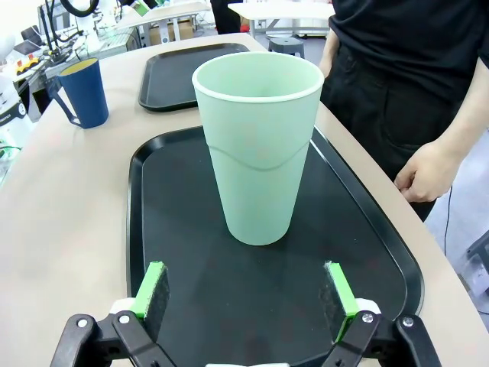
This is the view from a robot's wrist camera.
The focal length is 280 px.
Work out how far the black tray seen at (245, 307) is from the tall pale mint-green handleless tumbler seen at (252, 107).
about 16.7 cm
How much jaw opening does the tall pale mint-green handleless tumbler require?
about 7.4 cm
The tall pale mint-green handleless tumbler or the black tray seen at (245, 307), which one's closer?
the tall pale mint-green handleless tumbler
